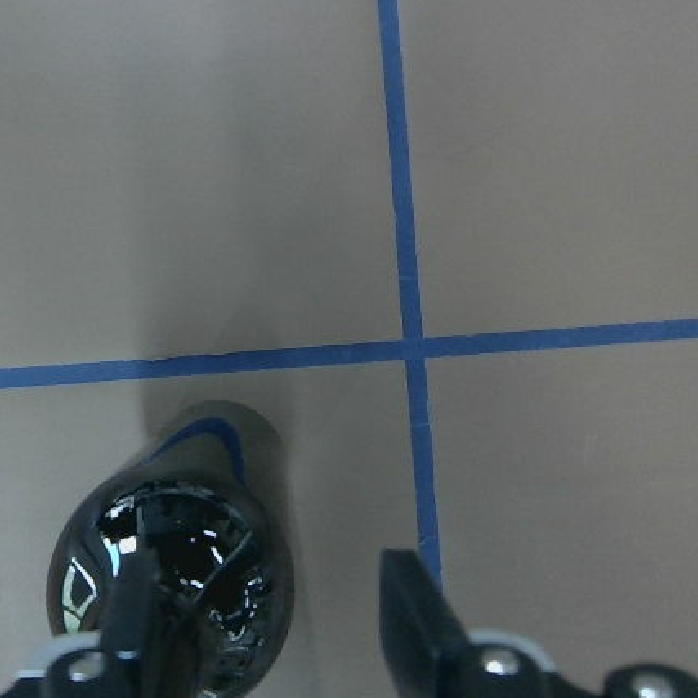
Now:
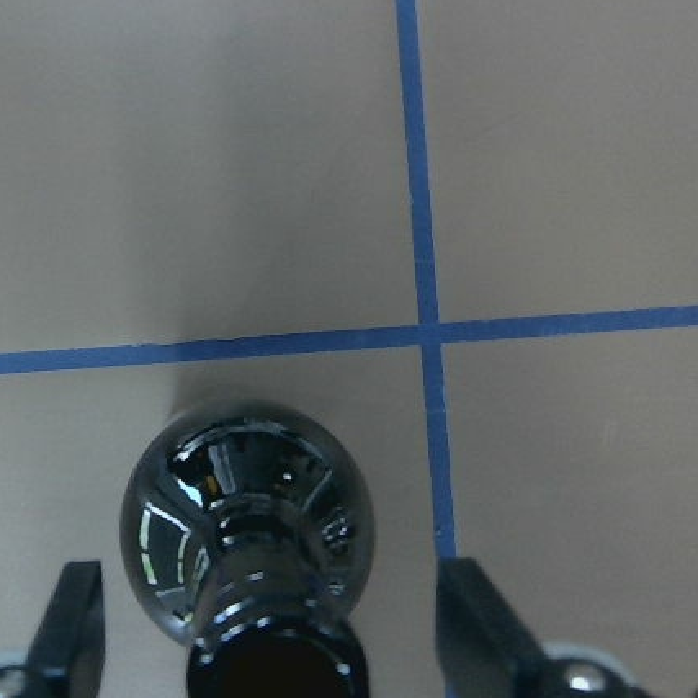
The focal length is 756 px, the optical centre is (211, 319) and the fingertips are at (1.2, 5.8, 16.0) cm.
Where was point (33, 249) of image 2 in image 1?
[29, 266]
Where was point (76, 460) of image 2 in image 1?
[70, 473]
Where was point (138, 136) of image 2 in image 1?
[132, 155]
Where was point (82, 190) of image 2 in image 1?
[78, 208]
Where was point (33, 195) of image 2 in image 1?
[30, 213]
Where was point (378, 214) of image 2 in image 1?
[363, 232]
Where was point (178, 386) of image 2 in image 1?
[170, 401]
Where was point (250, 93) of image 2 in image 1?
[240, 114]
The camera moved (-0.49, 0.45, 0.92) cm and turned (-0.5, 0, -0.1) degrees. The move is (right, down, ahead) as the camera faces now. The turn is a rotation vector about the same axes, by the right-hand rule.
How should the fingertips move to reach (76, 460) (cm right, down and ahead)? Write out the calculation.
Match in image 1: (70, 473)
Lens distortion: small
Without the rotation = (70, 473) rotated by (0.5, 0, 0.1) degrees = (70, 466)
Disparity in x = 70 - 76 = -6 px, too small to triangulate
Depth ≈ 36.3 cm
Right of the camera = (x - centre x) · depth / focal length = (76 - 211) · 36.3 / 756 = -6.5 cm
Down from the camera = (y - centre y) · depth / focal length = (460 - 319) · 36.3 / 756 = 6.8 cm
From the fingertips = (right, down, depth) - fingertips = (-6.5, 6.8, 36.3) - (1.2, 5.8, 16.0) = (-7.7, 1.0, 20.3) cm
If I closed now, would that point be between the fingertips? no
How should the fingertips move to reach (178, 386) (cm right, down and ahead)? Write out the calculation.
Match in image 1: (170, 401)
Lens distortion: small
Without the rotation = (170, 401) rotated by (0.5, 0, 0.1) degrees = (170, 394)
Disparity in x = 170 - 178 = -8 px, too small to triangulate
Depth ≈ 36.4 cm
Right of the camera = (x - centre x) · depth / focal length = (178 - 211) · 36.4 / 756 = -1.6 cm
Down from the camera = (y - centre y) · depth / focal length = (386 - 319) · 36.4 / 756 = 3.2 cm
From the fingertips = (right, down, depth) - fingertips = (-1.6, 3.2, 36.4) - (1.2, 5.8, 16.0) = (-2.8, -2.6, 20.4) cm
If I closed now, would that point be between the fingertips? no
